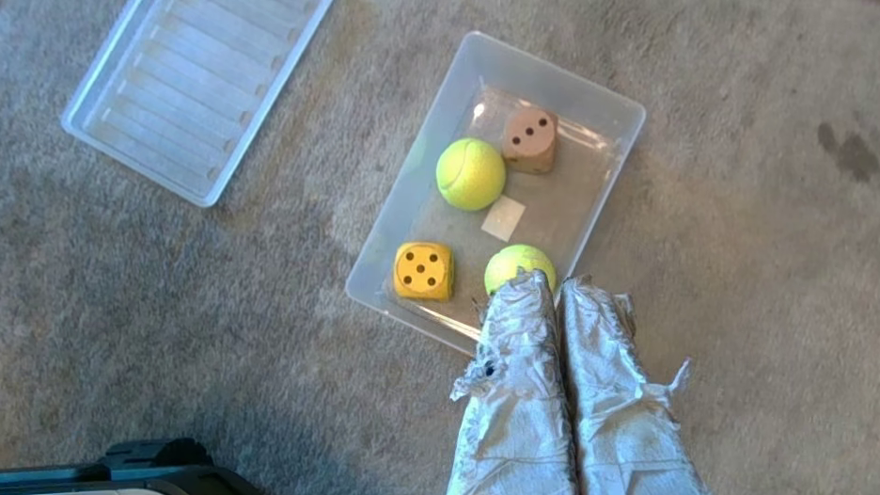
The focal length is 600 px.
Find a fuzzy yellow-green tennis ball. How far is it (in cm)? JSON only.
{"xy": [468, 163], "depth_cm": 54.3}
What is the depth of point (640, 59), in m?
0.606
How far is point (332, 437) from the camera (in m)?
0.602
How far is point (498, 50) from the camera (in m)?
0.534
